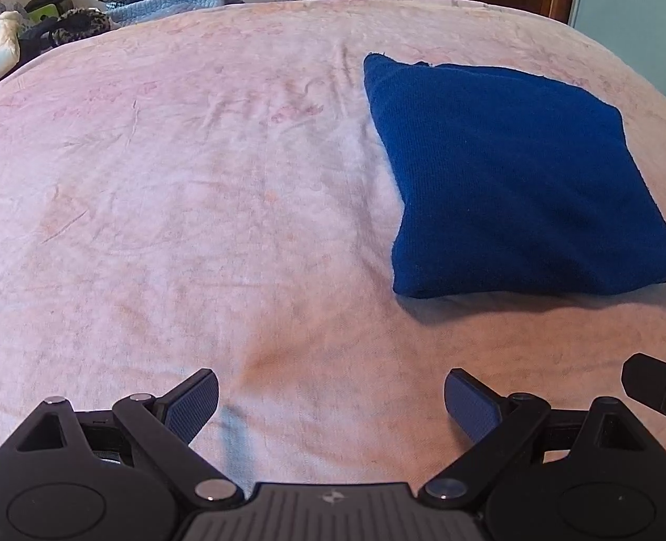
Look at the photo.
Operator: In this picture, how far from the camera is the spot at pixel (65,77) (metres)?
Robot: 0.449 metres.
Operator: Find the real distance, not the image one, between the spot at pixel (348,105) and the spot at pixel (195,133). Answer in metres.
Robot: 0.137 metres.
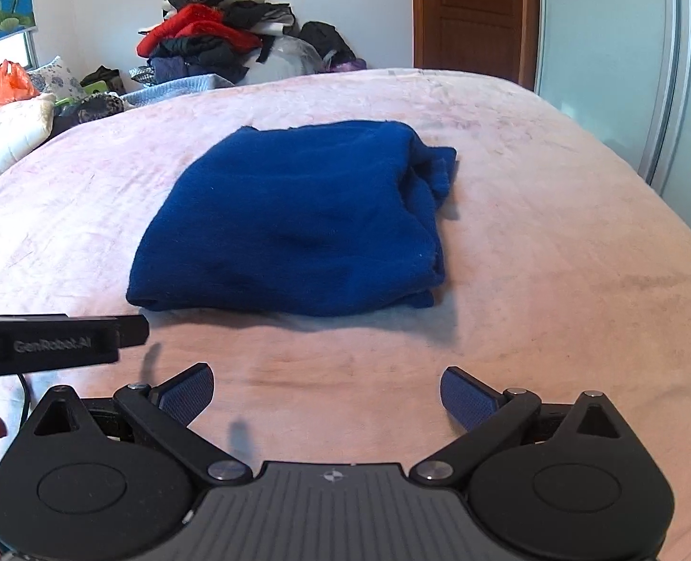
Operator: In this picture, how far from the camera is the spot at pixel (134,147) (metres)?
Robot: 0.476 metres.
Operator: Find the real distance, not the image one, between the spot at pixel (550,145) and the spot at pixel (617,199). Answer in metres.
Robot: 0.131 metres.
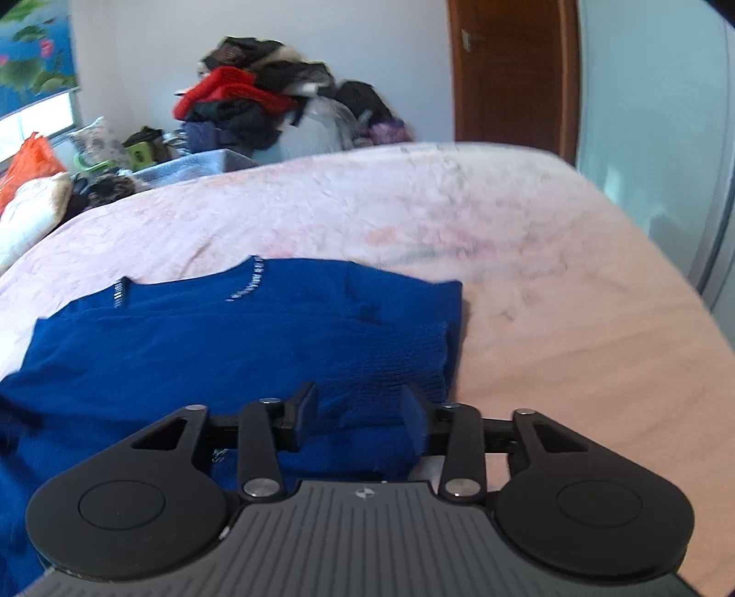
Operator: In this picture, how far from the camera is the spot at pixel (250,118) (metres)?
Robot: 1.494 metres.
Operator: Find the real distance, not the image one, between the spot at pixel (393,18) and the spot at pixel (270,250). Answer in metres.
Robot: 2.199 metres.
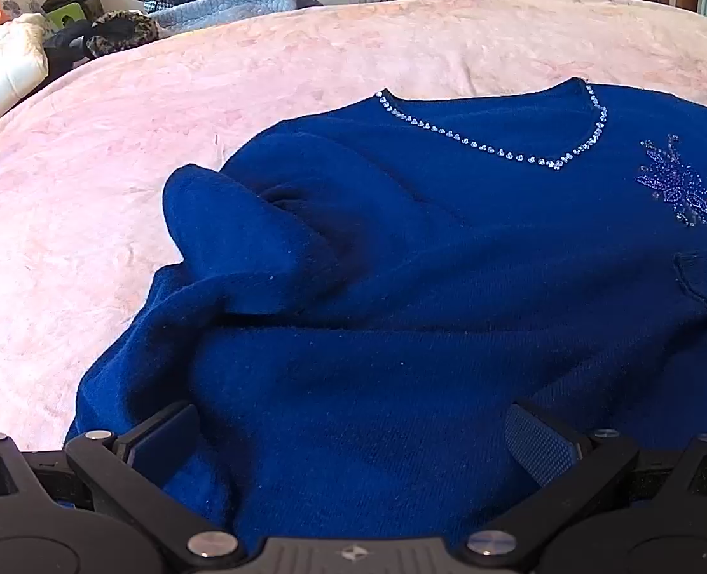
Operator: In this picture, how far from the camera is the spot at pixel (353,434) (metres)?
Robot: 0.184 metres.
Operator: Find the real distance, not the image one, between the spot at pixel (311,468) and the spot at pixel (353,434). Answer in metres.
Robot: 0.022 metres.
